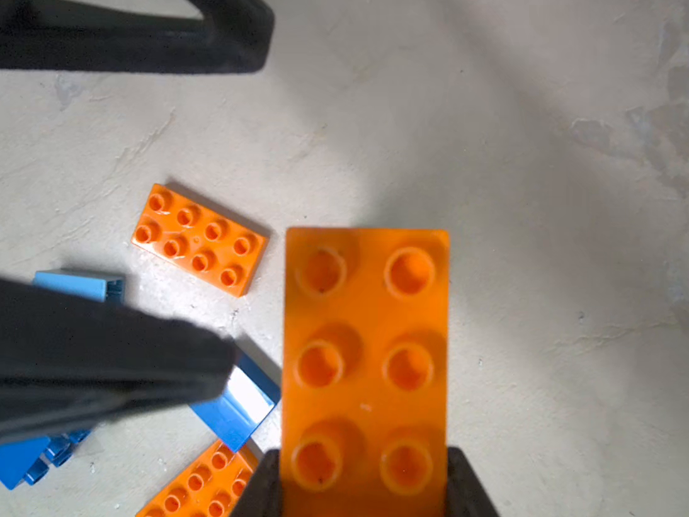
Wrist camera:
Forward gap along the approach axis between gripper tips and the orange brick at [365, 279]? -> 0.4 inches
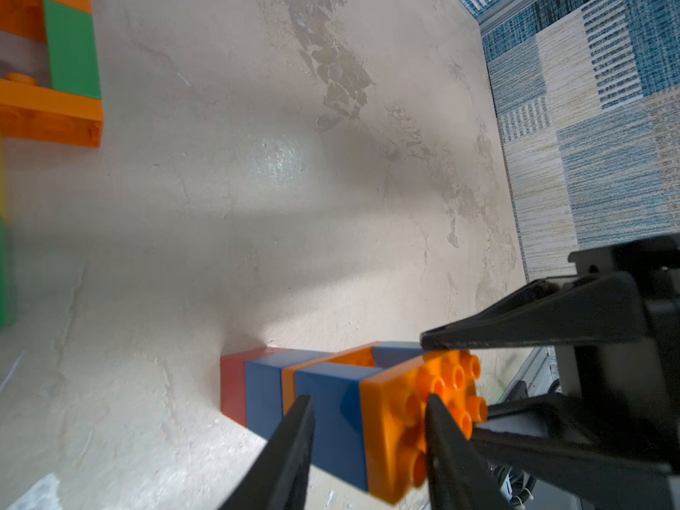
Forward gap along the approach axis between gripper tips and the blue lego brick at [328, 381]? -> 0.4 inches
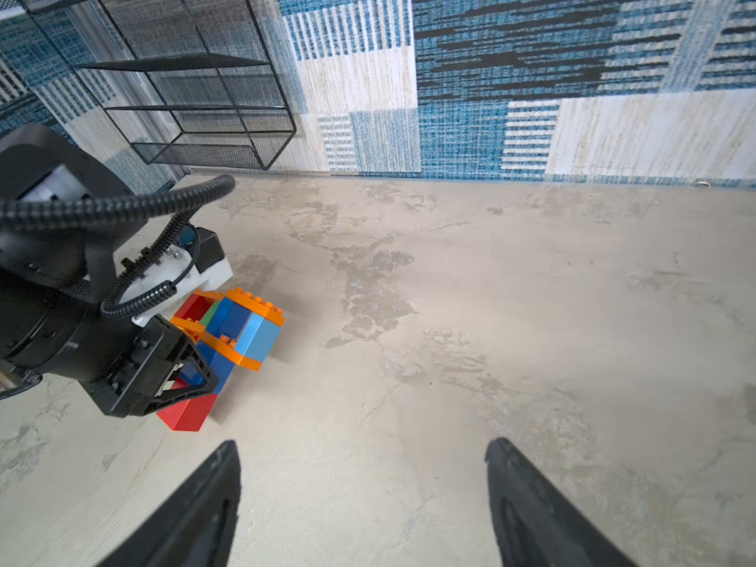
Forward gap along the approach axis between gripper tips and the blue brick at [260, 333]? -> 8.5 inches
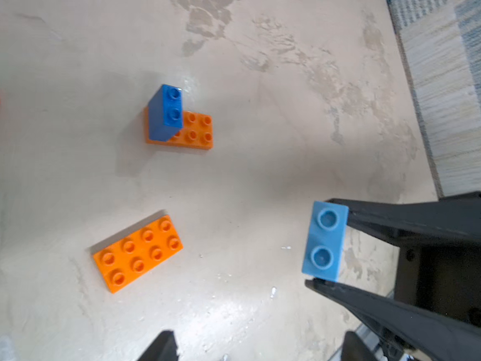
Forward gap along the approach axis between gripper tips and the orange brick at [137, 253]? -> 4.6 inches
